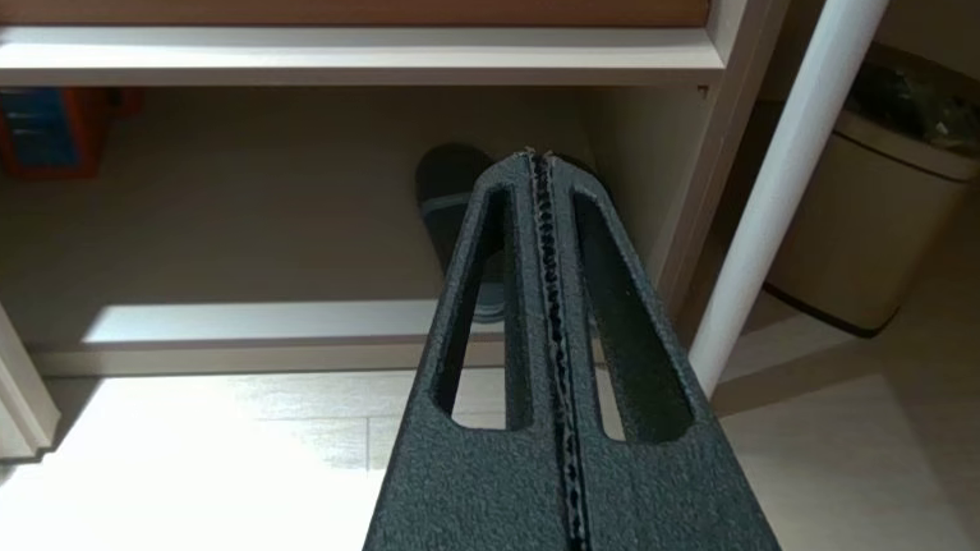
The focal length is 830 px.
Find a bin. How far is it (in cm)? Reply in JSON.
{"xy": [920, 129], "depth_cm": 83.6}
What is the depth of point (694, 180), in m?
0.765
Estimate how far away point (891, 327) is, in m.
1.022
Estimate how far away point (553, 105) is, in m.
1.184
